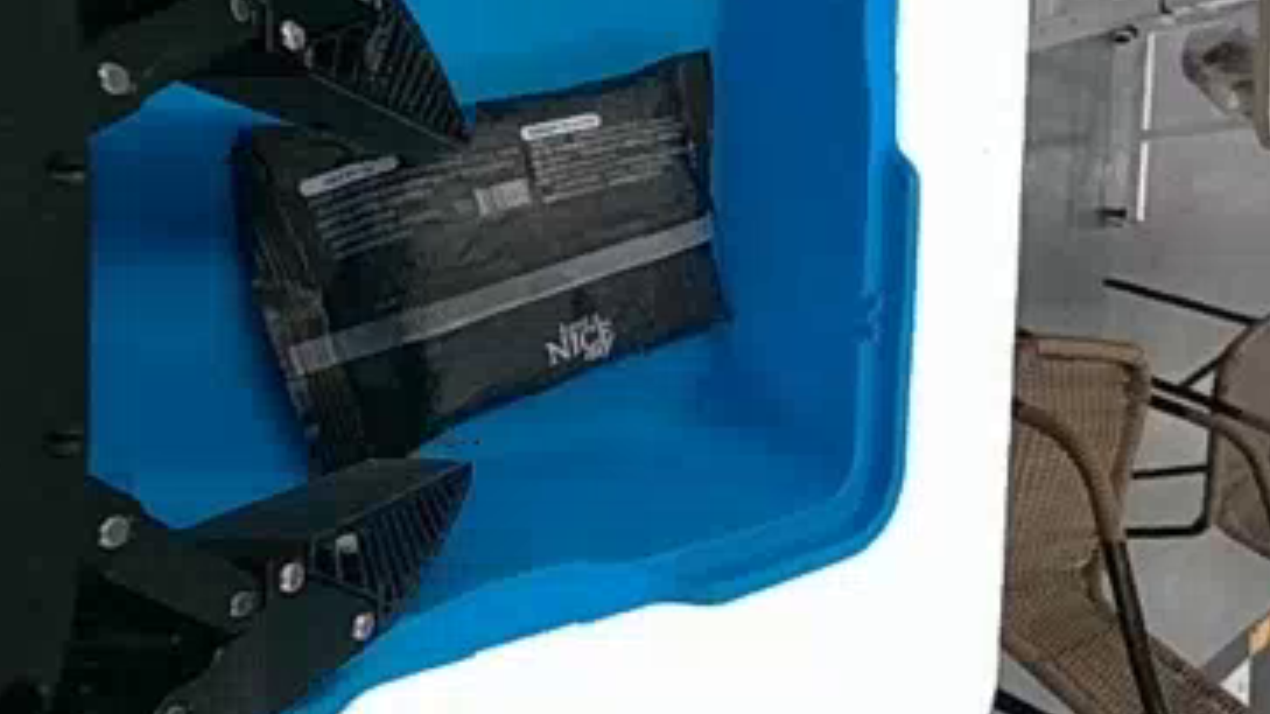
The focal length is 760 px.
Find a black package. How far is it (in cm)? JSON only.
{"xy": [463, 274], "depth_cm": 19.5}
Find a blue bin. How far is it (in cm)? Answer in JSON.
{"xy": [690, 477], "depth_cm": 23.2}
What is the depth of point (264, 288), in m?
0.178
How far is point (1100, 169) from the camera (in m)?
1.995
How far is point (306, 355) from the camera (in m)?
0.179
